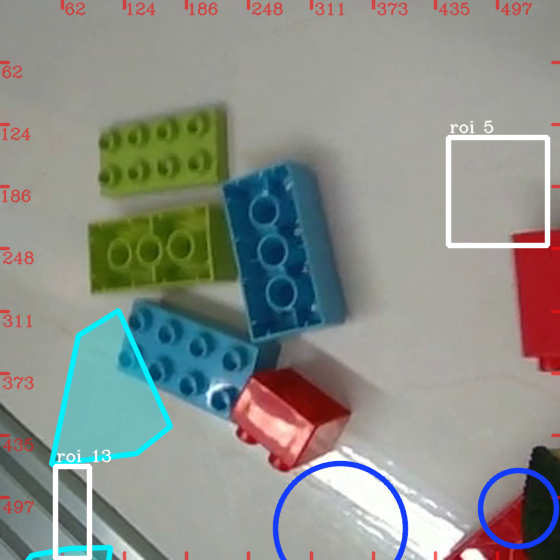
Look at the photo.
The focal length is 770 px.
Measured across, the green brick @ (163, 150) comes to 3.3 cm.
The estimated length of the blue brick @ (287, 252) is 6.3 cm.
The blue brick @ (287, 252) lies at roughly 29.0 cm from the camera.
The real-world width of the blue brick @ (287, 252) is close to 3.6 cm.
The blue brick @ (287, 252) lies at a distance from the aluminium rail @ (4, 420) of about 19.0 cm.
